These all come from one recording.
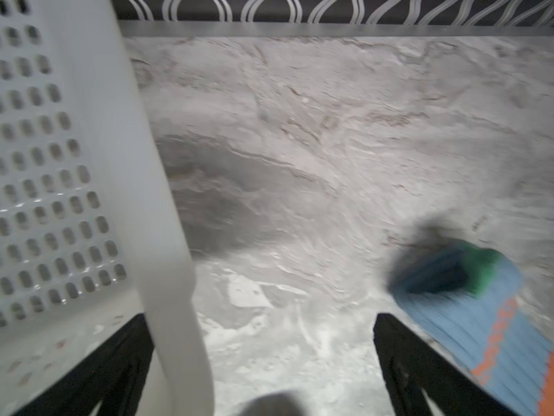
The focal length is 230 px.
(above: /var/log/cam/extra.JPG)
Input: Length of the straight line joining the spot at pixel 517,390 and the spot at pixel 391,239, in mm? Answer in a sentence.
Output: It comes to 152 millimetres.
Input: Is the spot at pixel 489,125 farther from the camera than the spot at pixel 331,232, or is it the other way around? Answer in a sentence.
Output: It would be the spot at pixel 489,125.
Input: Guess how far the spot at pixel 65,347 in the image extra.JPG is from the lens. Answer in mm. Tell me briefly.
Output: Estimated at 138 millimetres.
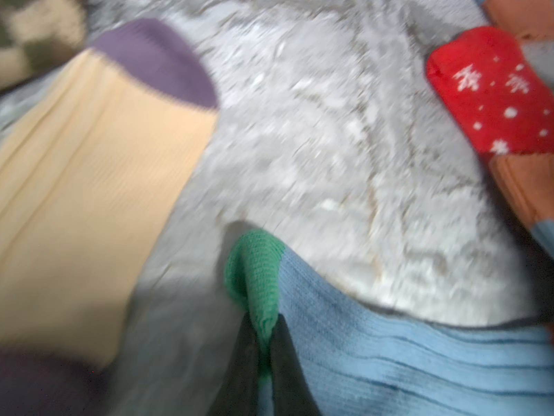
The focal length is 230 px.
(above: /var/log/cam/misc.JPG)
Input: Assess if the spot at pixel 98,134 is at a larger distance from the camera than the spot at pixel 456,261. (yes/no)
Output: no
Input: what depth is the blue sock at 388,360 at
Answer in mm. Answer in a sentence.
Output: It's about 110 millimetres away.
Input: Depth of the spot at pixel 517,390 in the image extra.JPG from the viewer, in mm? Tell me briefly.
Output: Looks like 207 millimetres.
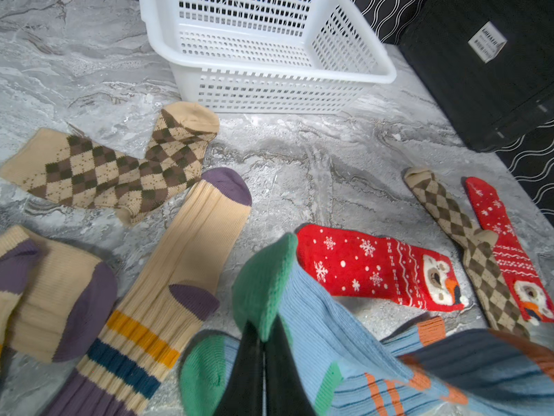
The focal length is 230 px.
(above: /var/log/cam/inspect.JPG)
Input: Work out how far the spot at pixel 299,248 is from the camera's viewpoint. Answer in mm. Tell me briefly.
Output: Close to 293 millimetres.
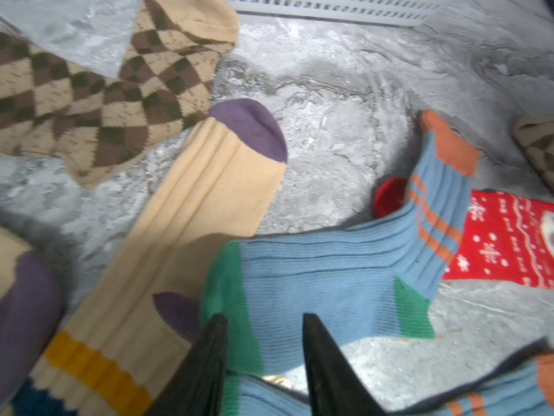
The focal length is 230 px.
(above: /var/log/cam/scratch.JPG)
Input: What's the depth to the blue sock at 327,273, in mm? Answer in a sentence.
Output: The camera is 160 millimetres from the blue sock at 327,273.
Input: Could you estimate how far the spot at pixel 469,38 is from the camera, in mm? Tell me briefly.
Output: Looks like 315 millimetres.
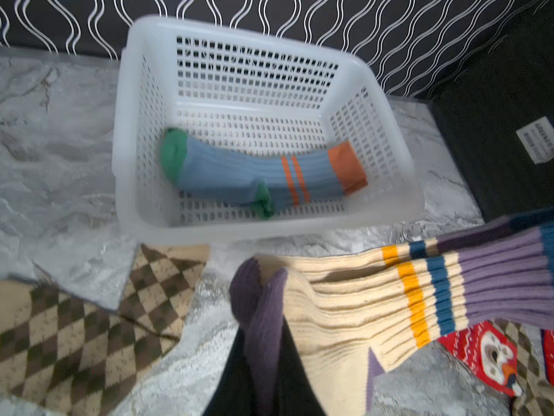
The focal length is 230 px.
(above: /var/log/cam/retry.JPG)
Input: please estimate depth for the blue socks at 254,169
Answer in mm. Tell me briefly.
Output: About 332 millimetres from the camera.
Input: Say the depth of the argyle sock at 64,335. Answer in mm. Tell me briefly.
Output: 221 millimetres from the camera.
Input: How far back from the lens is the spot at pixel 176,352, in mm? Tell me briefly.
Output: 251 millimetres or so.
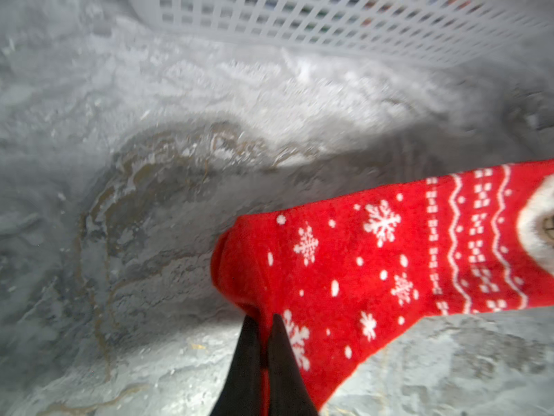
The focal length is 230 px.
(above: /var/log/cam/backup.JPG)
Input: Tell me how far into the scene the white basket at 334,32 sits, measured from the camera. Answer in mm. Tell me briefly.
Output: Approximately 150 millimetres.
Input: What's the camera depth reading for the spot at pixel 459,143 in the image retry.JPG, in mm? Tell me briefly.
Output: 521 millimetres.
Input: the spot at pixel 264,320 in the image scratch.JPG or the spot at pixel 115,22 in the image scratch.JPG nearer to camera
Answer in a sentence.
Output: The spot at pixel 264,320 in the image scratch.JPG is closer to the camera.
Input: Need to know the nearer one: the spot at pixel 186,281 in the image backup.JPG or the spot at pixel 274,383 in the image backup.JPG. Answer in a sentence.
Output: The spot at pixel 274,383 in the image backup.JPG is closest.
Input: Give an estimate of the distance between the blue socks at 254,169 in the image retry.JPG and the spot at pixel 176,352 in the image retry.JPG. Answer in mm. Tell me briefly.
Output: Somewhere around 227 millimetres.
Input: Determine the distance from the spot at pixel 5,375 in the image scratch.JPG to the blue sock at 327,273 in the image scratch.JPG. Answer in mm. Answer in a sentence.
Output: They're about 177 millimetres apart.
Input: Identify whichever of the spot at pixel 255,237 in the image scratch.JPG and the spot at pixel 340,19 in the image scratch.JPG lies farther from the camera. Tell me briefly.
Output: The spot at pixel 340,19 in the image scratch.JPG.
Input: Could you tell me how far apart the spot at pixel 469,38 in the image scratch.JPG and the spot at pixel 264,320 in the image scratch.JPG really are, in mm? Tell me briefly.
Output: Best guess: 421 millimetres.
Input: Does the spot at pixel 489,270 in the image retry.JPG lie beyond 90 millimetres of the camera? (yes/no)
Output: yes
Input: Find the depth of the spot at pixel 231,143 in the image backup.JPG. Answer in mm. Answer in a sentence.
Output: I'd estimate 153 millimetres.
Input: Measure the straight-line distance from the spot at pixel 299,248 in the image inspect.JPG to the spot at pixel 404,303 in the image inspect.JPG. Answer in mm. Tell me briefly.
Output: Approximately 153 millimetres.
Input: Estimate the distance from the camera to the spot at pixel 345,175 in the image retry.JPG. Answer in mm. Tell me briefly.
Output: Estimated at 376 millimetres.
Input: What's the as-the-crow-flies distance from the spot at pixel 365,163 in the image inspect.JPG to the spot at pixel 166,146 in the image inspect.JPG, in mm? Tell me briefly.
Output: Estimated: 311 millimetres.
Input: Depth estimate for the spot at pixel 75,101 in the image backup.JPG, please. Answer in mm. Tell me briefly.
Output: About 124 millimetres from the camera.
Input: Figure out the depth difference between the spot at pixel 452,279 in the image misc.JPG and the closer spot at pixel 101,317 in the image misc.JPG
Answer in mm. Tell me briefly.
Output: 38 millimetres farther.
